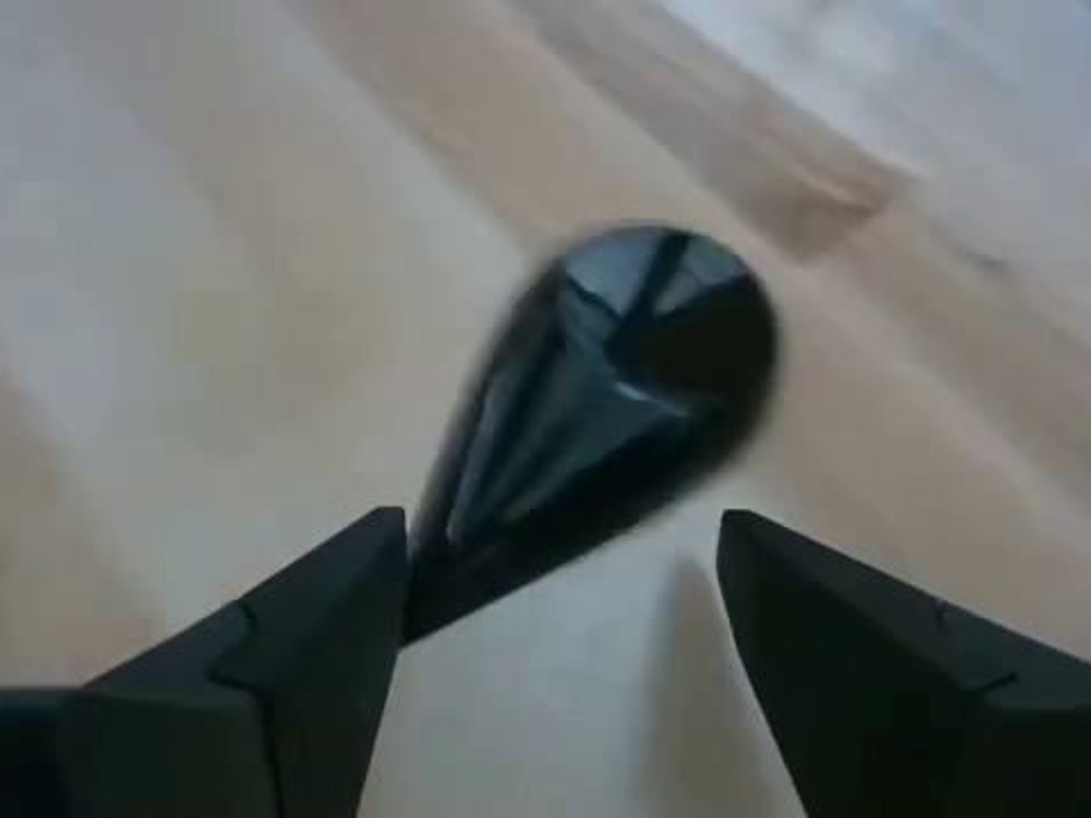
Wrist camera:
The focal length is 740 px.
What distance is the glossy black teardrop plate at <619, 389> from the camera at in cm? Round it. Leave out the unit.
13
How wide is the glossy black teardrop plate at <619, 389> from the gripper's point of view in cm? Round it. Leave out the unit.
4
